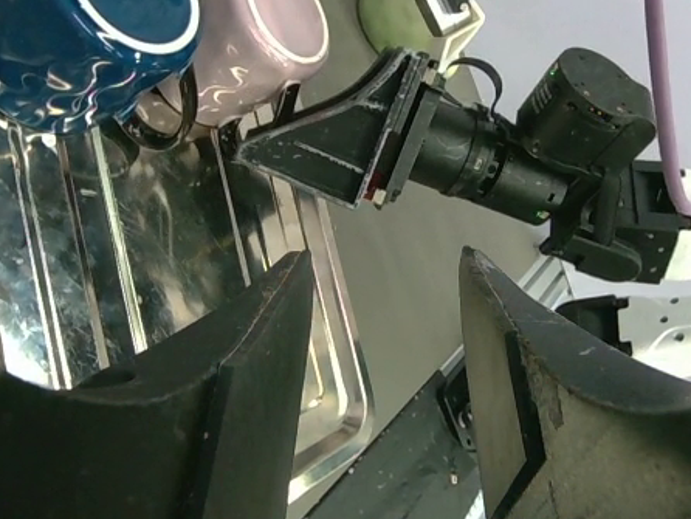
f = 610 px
Best lateral move for the gripper to line up with the dark blue mug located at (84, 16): left.
To bring the metal tray located at (81, 259) to the horizontal middle of the image, push it to the right.
The metal tray located at (81, 259) is the target; the vertical direction the dark blue mug needs to travel in the image is down.
